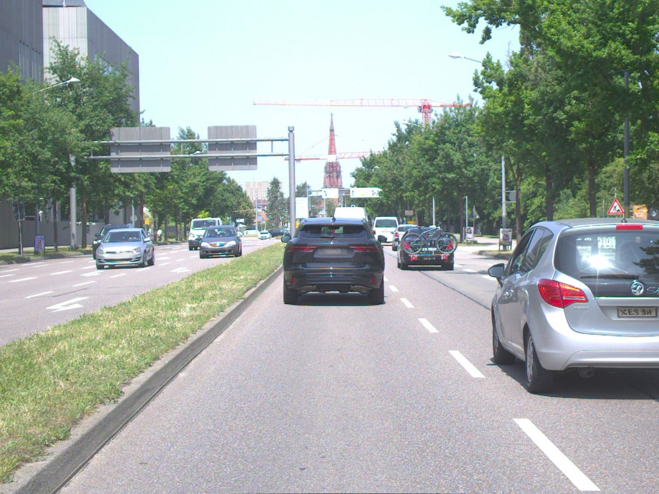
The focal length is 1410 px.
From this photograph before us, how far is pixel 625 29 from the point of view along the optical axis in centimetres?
3466

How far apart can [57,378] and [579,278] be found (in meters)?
4.41

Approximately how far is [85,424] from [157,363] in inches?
148

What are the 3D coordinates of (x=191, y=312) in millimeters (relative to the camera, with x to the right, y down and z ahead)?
(-1990, 939, 20329)

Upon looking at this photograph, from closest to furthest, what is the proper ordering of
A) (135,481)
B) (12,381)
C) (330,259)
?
(135,481)
(12,381)
(330,259)

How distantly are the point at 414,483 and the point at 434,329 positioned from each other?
476 inches

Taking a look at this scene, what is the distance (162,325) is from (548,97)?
30909 millimetres

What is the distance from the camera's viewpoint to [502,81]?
5909cm

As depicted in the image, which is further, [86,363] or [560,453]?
[86,363]

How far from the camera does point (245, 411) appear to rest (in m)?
11.5

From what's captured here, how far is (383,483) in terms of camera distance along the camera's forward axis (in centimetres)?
834

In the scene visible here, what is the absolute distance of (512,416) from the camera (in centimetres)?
1130

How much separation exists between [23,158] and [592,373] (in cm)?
6080

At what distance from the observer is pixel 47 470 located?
7751 mm

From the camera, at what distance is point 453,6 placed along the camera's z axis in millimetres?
39958

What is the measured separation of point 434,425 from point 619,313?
1992 mm

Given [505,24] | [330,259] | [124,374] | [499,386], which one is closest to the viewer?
[124,374]

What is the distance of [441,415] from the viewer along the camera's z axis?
11347mm

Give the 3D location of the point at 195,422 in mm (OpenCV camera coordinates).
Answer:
(-1037, 1345, 10899)

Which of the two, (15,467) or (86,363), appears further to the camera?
(86,363)

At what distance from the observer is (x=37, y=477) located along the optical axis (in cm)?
754

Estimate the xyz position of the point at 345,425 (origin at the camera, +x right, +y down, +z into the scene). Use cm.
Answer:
(12, 136, 1083)

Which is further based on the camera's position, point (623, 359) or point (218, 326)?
point (218, 326)
